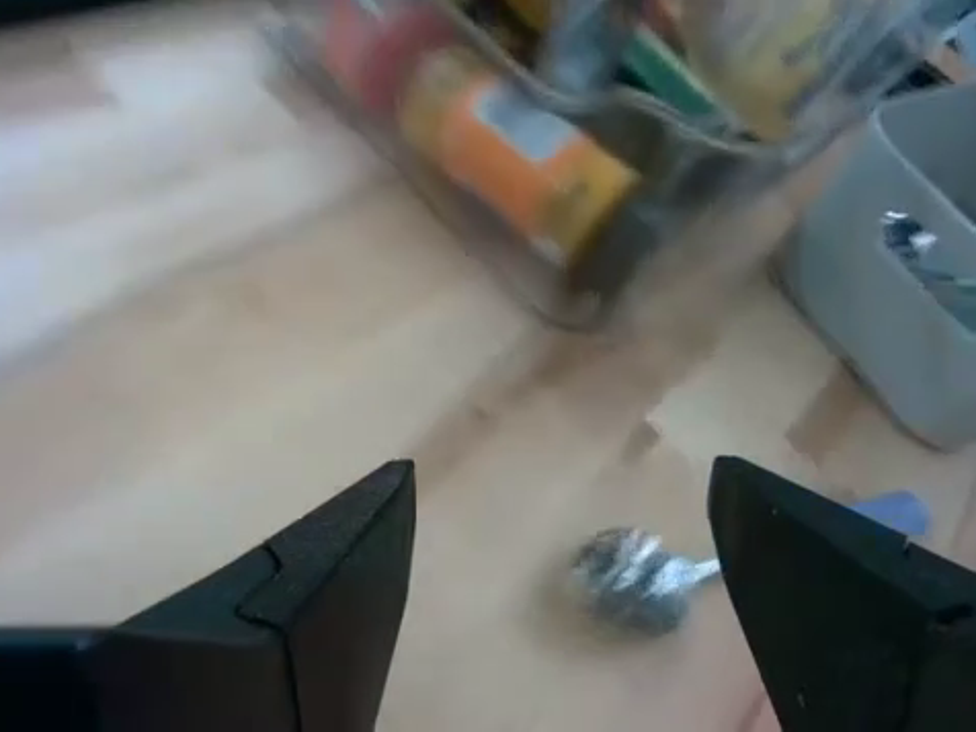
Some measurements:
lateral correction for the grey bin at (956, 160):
right
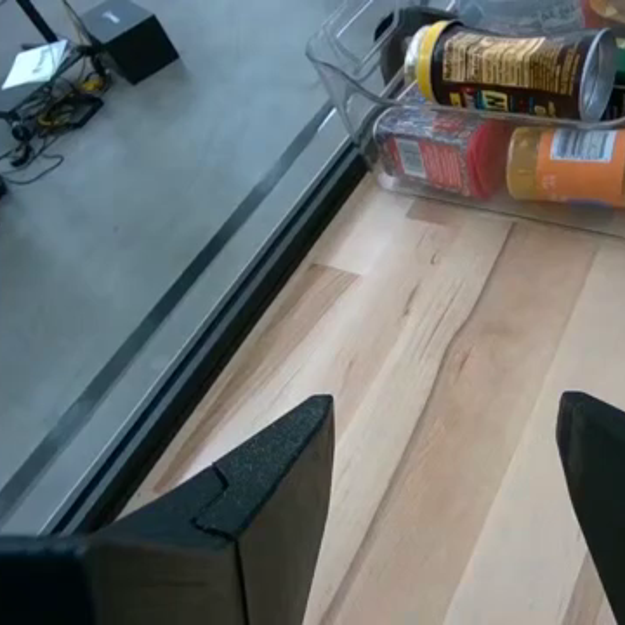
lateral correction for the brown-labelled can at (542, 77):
right
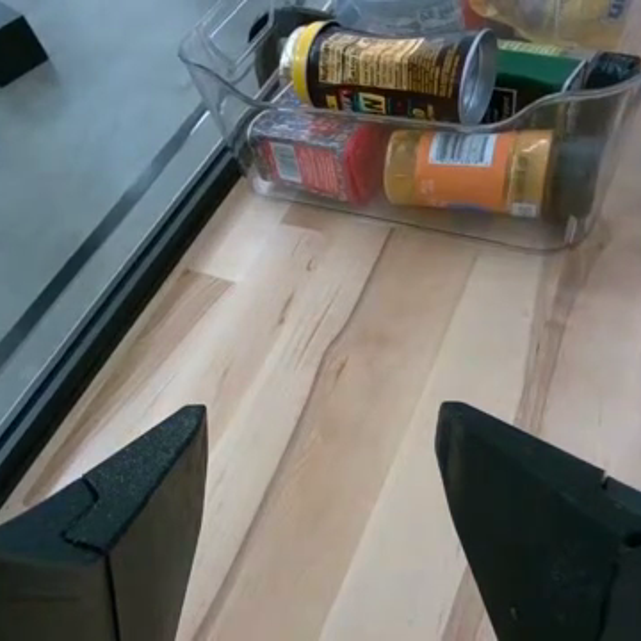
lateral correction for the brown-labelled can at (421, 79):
right
